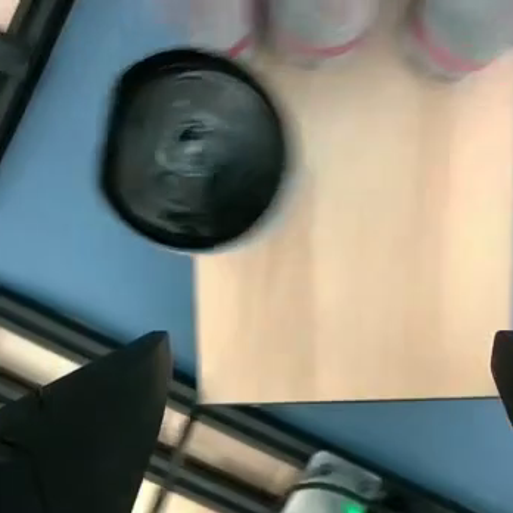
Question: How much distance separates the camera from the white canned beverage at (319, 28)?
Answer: 8.5 in.

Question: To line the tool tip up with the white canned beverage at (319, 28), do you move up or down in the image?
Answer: Up.

